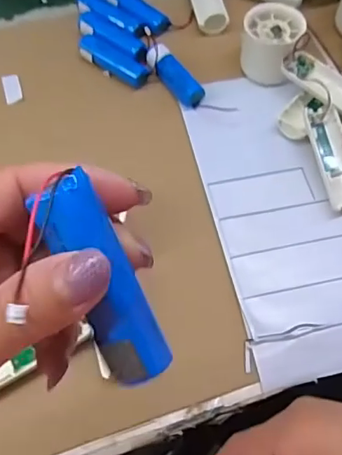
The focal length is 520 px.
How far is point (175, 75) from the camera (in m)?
0.493
